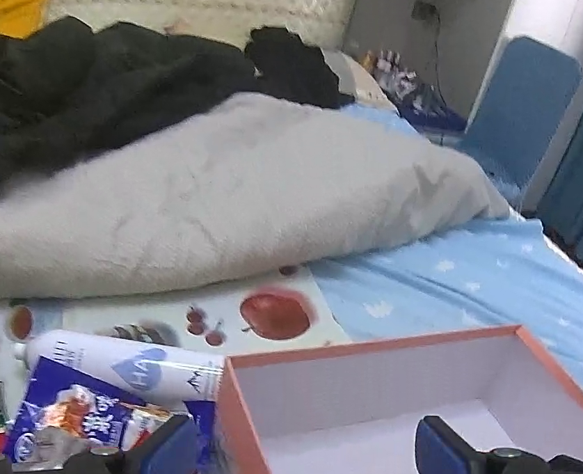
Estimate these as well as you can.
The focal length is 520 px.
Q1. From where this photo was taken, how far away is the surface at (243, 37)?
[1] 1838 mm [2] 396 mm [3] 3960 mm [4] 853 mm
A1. [1]

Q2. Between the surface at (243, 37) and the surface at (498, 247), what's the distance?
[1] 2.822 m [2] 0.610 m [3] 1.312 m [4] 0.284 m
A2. [3]

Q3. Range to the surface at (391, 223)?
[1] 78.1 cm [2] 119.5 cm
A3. [1]

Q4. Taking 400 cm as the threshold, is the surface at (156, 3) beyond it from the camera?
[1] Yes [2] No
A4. [2]

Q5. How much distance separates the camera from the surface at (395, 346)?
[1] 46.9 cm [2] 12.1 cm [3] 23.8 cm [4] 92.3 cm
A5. [1]

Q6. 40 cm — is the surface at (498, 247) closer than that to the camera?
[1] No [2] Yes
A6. [1]

